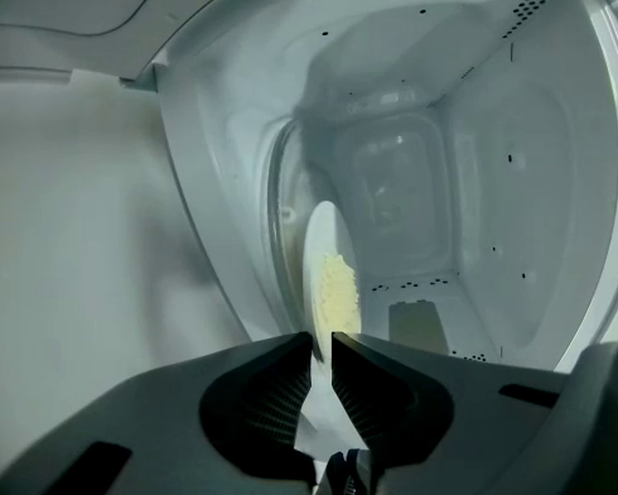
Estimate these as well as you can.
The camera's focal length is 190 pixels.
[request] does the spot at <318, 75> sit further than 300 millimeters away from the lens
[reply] No.
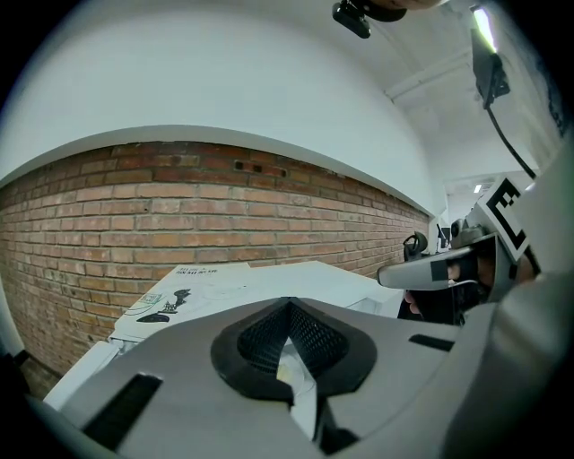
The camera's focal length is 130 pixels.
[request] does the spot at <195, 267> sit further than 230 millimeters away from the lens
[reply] Yes.
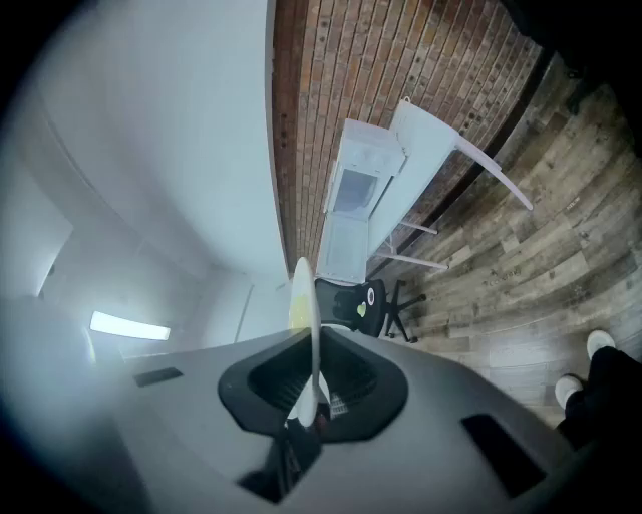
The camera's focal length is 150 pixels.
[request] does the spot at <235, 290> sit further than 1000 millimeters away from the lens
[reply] Yes.
